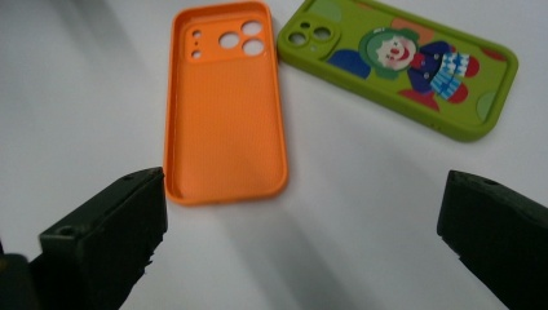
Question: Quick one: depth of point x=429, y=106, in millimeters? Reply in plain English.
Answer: From the lens, point x=429, y=106 is about 174 mm away.

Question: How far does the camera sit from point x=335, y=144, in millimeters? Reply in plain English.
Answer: The camera is separated from point x=335, y=144 by 180 mm.

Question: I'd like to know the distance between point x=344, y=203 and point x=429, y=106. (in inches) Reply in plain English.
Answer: The distance from point x=344, y=203 to point x=429, y=106 is 3.2 in.

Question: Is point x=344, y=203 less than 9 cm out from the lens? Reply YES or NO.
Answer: NO.

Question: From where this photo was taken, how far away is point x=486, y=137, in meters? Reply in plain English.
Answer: Point x=486, y=137 lies at roughly 0.173 m from the camera.

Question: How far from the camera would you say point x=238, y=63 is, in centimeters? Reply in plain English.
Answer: Point x=238, y=63 has a depth from the camera of 20.7 cm.

